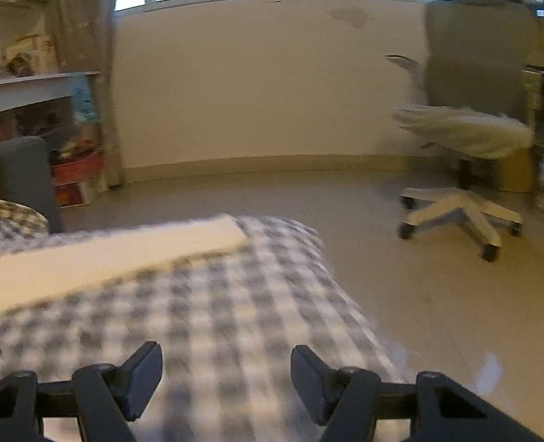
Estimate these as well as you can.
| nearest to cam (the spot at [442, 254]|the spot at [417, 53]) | spot at [442, 254] |
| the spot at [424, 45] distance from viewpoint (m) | 1.92 |
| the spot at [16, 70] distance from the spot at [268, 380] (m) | 2.13 |
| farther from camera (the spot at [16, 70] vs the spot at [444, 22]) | spot at [16, 70] |
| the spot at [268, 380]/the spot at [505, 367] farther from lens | spot at [505, 367] |
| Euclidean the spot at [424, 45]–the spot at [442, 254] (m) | 1.43 |
